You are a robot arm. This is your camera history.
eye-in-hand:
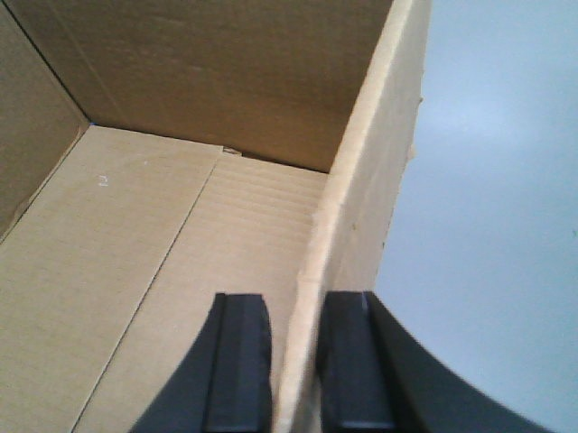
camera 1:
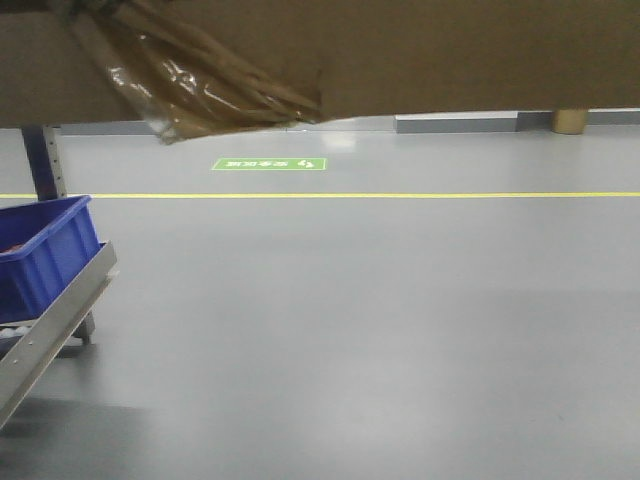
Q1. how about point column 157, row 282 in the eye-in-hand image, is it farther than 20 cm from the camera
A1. yes

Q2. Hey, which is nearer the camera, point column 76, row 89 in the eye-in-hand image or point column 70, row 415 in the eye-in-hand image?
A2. point column 70, row 415 in the eye-in-hand image

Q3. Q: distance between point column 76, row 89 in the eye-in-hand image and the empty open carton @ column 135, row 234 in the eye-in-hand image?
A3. 13.6 cm

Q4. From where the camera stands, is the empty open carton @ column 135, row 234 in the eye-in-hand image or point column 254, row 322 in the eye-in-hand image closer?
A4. point column 254, row 322 in the eye-in-hand image

